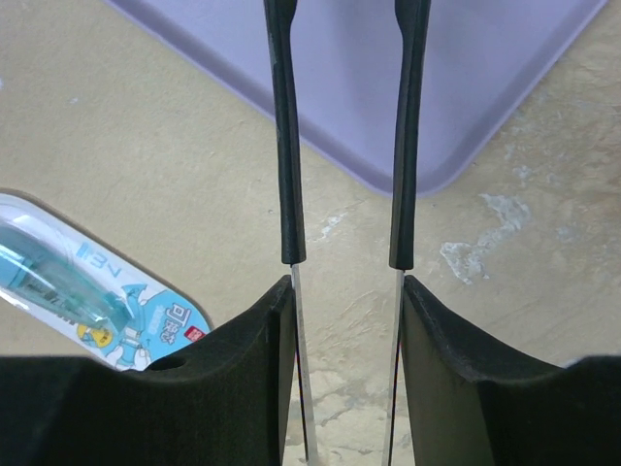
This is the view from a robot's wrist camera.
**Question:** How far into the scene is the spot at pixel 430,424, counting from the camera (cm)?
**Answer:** About 8.4 centimeters.

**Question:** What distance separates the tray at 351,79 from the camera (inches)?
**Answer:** About 8.2 inches.

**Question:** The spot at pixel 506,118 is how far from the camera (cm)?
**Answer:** About 19.8 centimeters.

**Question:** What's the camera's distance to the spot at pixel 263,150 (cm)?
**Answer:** About 23.2 centimeters.

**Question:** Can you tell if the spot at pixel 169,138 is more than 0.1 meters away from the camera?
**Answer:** Yes.

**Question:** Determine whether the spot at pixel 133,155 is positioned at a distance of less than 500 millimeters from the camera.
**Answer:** Yes.

